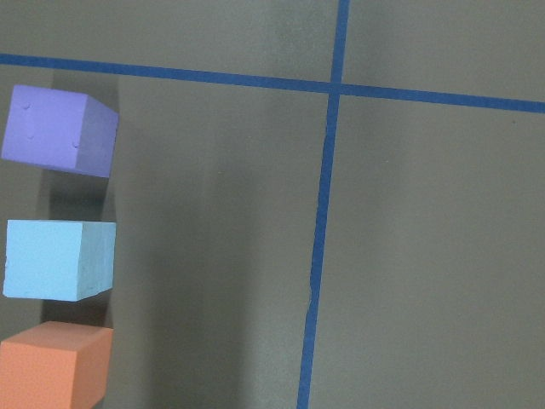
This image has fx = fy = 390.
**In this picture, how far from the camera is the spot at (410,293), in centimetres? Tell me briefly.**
The estimated depth of the spot at (410,293) from the camera is 35.5 cm.

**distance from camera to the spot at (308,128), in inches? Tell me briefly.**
The distance between the lens and the spot at (308,128) is 14.3 in.

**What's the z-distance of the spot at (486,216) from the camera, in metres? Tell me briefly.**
The range from the camera to the spot at (486,216) is 0.357 m.

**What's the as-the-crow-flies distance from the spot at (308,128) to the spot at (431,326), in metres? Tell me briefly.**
Measured in 3D, the distance from the spot at (308,128) to the spot at (431,326) is 0.211 m.

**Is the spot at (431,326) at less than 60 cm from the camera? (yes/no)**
Yes.

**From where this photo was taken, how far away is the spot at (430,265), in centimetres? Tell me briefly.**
The spot at (430,265) is at a depth of 35.6 cm.

